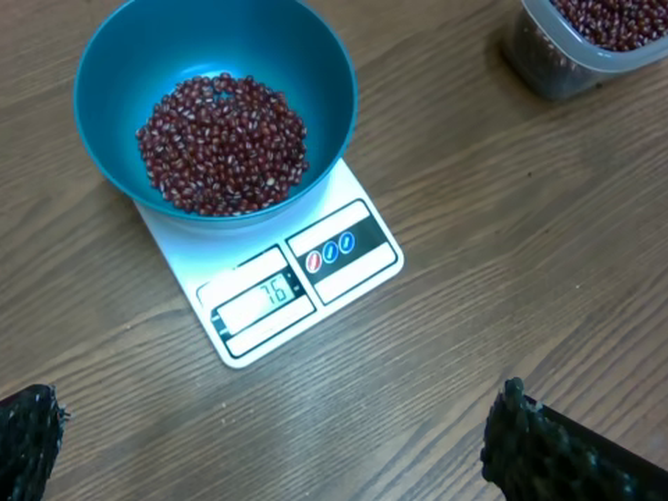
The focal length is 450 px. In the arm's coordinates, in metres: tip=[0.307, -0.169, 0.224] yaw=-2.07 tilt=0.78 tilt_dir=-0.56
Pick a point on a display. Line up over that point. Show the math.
Display: pixel (262, 299)
Where the gripper would land: (257, 403)
Offset right in the picture ≈ 0.002 m
Offset up in the picture ≈ 0.070 m
Picture right, in the arm's axes = (cos(yaw), sin(yaw)) = (cos(-2.07), sin(-2.07)) = (-0.479, -0.878)
Picture up, in the arm's axes = (-sin(yaw), cos(yaw)) = (0.878, -0.479)
Move = offset right × picture right + offset up × picture up = 0.002 × (-0.479, -0.878) + 0.070 × (0.878, -0.479) = (0.061, -0.035) m
Target = tip + move = (0.307, -0.169) + (0.061, -0.035) = (0.368, -0.204) m
Distance to move = √(0.061² + (-0.035)²) = 0.070 m
Lined up to begin with (within 0.02 m)? 0.070 ≥ 0.02, so no
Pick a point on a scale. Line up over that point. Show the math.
Scale: pixel (272, 273)
Where the gripper would land: (257, 403)
Offset right in the picture ≈ 0.008 m
Offset up in the picture ≈ 0.089 m
Picture right, in the arm's axes = (cos(yaw), sin(yaw)) = (cos(-2.07), sin(-2.07)) = (-0.479, -0.878)
Picture up, in the arm's axes = (-sin(yaw), cos(yaw)) = (0.878, -0.479)
Move = offset right × picture right + offset up × picture up = 0.008 × (-0.479, -0.878) + 0.089 × (0.878, -0.479) = (0.074, -0.050) m
Target = tip + move = (0.307, -0.169) + (0.074, -0.050) = (0.381, -0.219) m
Distance to move = √(0.074² + (-0.050)²) = 0.089 m
Lined up to begin with (within 0.02 m)? 0.089 ≥ 0.02, so no
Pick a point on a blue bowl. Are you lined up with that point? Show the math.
Blue bowl: pixel (166, 41)
Where the gripper would land: (257, 403)
Offset right in the picture ≈ -0.070 m
Offset up in the picture ≈ 0.240 m
Picture right, in the arm's axes = (cos(yaw), sin(yaw)) = (cos(-2.07), sin(-2.07)) = (-0.479, -0.878)
Picture up, in the arm's axes = (-sin(yaw), cos(yaw)) = (0.878, -0.479)
Move = offset right × picture right + offset up × picture up = -0.070 × (-0.479, -0.878) + 0.240 × (0.878, -0.479) = (0.244, -0.053) m
Target = tip + move = (0.307, -0.169) + (0.244, -0.053) = (0.551, -0.222) m
Distance to move = √(0.244² + (-0.053)²) = 0.250 m
Lined up (within 0.02 m)? 0.250 ≥ 0.02, so no
